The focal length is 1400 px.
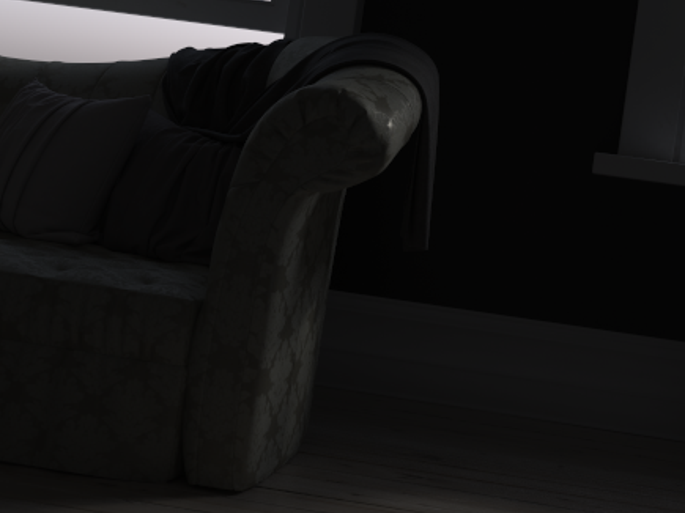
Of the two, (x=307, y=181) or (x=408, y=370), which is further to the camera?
(x=408, y=370)

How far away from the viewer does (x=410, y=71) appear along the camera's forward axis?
3.46 metres

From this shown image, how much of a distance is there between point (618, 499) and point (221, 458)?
1.09 meters

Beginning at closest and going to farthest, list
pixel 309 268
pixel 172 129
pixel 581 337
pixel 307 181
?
pixel 307 181 < pixel 309 268 < pixel 172 129 < pixel 581 337

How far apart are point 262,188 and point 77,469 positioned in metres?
0.75

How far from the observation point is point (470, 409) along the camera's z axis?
4729 millimetres

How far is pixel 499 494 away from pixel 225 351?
0.83 meters

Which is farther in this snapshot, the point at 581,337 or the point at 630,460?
the point at 581,337

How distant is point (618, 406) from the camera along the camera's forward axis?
4.66 meters

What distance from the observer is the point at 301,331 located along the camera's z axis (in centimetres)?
347

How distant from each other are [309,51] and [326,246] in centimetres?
65

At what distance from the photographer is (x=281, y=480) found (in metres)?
3.40

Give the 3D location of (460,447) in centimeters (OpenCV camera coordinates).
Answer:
(34, 55, 407)

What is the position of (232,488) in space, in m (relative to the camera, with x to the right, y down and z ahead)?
(-0.24, 0.52, 3.21)

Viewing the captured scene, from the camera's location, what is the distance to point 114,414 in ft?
10.6

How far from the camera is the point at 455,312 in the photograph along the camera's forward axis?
15.7ft

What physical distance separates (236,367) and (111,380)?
29 centimetres

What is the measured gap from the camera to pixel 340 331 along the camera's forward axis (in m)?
4.84

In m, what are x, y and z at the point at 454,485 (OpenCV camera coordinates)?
(0.29, 0.58, 3.57)

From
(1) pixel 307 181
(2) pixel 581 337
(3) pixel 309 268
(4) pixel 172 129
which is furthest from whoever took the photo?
(2) pixel 581 337

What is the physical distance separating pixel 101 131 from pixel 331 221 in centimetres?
74

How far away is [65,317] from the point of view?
10.7 ft
